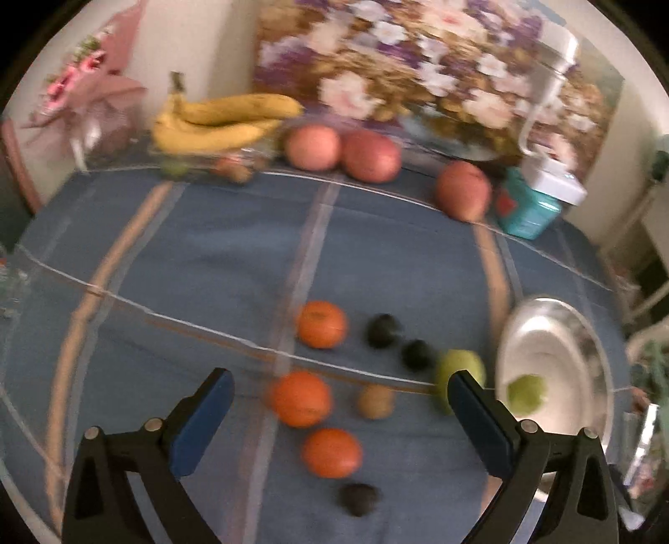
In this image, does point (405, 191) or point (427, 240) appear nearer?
point (427, 240)

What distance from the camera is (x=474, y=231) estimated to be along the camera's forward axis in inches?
11.47

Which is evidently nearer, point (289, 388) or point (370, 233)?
point (289, 388)

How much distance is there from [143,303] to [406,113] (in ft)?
1.27

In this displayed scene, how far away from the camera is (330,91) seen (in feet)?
0.89

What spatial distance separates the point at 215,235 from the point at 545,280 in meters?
0.42

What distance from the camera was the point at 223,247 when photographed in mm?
230

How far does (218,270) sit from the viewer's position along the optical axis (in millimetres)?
217

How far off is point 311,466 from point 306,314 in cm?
10.6

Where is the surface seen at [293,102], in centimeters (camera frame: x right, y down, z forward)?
(-5.2, -22.4, 23.7)

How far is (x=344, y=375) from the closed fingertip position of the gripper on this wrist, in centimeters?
6.3

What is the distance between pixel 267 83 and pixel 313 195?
201mm

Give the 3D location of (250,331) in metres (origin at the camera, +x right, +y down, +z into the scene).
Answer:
(-0.070, 0.029, 0.194)

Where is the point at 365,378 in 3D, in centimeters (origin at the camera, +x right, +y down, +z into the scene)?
(2.1, 6.4, 18.8)

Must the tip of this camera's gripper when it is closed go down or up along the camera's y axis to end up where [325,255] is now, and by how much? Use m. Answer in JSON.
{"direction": "up", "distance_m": 0.071}

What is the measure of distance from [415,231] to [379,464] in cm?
23.4

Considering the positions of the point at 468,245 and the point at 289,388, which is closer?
the point at 289,388

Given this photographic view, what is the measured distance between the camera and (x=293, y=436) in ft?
0.52

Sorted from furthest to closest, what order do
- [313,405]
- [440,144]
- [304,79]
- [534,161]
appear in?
1. [440,144]
2. [304,79]
3. [534,161]
4. [313,405]

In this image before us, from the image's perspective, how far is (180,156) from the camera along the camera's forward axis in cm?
23.7

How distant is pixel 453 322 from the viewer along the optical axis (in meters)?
0.22

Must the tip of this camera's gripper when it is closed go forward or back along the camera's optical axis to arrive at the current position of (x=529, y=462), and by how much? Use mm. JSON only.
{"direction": "back", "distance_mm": 85}

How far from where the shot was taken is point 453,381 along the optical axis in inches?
3.85

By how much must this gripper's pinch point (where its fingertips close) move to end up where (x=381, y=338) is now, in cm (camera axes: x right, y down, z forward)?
(3.3, -0.1, 6.2)

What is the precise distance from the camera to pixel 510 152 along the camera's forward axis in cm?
28.3

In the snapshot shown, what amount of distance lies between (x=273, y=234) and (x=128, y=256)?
0.559 feet

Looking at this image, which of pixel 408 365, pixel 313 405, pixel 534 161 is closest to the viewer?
pixel 313 405
